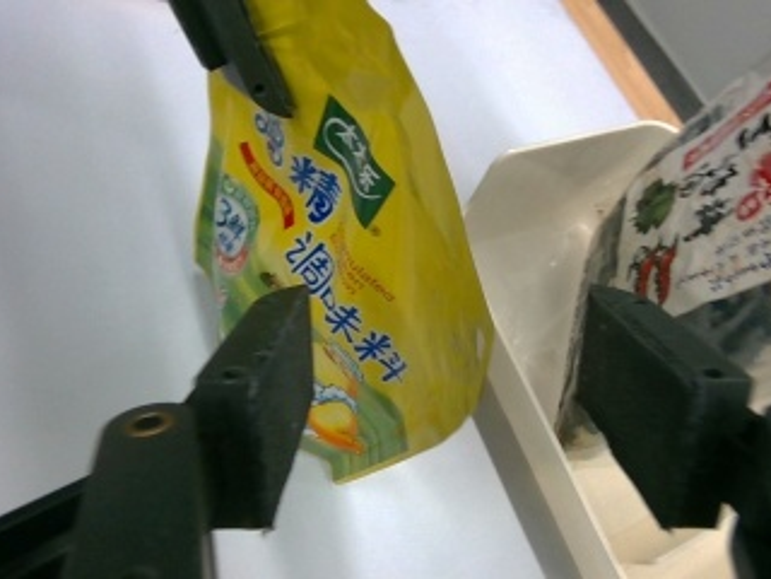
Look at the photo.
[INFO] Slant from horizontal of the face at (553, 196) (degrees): 86
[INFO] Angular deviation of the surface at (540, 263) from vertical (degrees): 88
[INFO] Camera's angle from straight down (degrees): 28
